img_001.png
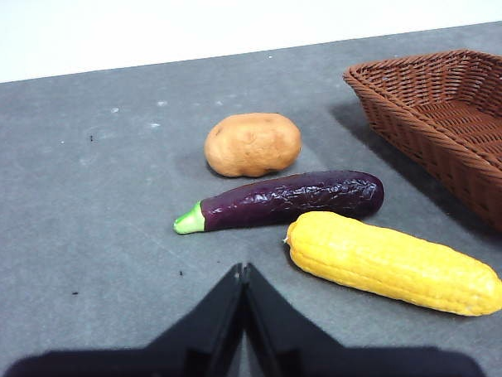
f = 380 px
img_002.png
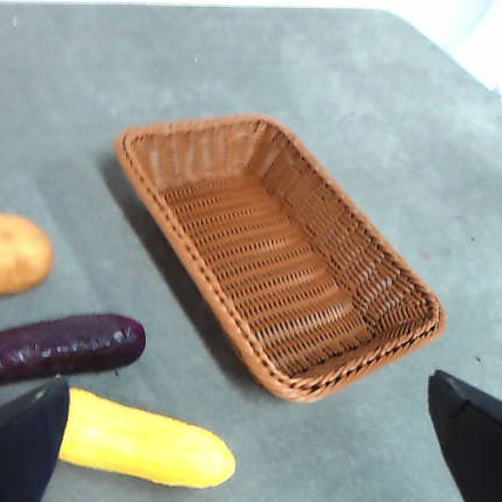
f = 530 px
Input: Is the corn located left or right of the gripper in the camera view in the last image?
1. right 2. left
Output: 2.
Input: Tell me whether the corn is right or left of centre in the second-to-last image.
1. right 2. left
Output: 1.
